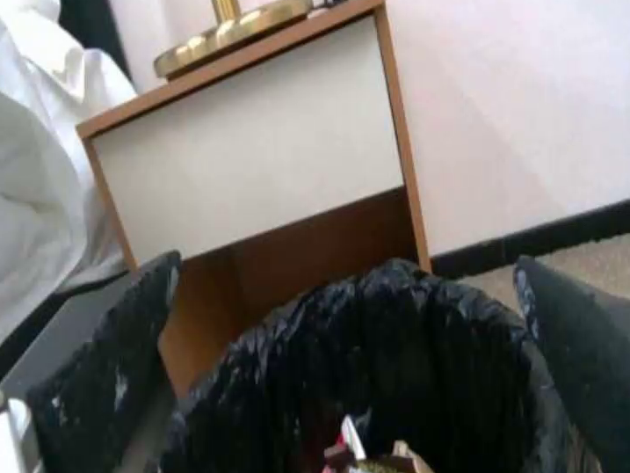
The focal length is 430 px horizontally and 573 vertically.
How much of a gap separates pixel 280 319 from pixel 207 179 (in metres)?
0.215

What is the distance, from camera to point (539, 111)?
2.477 ft

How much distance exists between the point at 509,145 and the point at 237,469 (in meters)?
0.658

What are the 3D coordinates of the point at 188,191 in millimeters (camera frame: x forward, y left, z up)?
(530, 155, 41)

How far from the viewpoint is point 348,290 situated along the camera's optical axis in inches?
14.53

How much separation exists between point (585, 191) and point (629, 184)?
7.3 cm

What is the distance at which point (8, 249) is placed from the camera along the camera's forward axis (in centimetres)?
40.5

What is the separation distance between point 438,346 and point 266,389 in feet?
0.471

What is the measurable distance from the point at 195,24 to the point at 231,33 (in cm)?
33.1

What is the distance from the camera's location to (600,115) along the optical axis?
74.3 centimetres

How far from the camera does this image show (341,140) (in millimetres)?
490

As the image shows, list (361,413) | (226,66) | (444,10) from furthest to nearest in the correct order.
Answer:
(444,10) → (226,66) → (361,413)

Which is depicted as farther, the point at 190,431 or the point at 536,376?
the point at 190,431

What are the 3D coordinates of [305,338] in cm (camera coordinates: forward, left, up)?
(36.6, 0.8, -6.6)

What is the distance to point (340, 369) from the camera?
1.243 ft

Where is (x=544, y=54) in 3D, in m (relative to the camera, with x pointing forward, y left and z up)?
(0.731, -0.388, 0.229)

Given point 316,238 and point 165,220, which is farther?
point 316,238

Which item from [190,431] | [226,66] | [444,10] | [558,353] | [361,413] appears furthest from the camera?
[444,10]

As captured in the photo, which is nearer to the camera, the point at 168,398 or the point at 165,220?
the point at 165,220

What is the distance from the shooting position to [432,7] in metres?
0.735

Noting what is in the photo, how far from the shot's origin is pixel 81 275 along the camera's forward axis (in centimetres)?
53.9

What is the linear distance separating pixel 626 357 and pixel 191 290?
65.4 cm

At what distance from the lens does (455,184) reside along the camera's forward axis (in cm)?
80.7
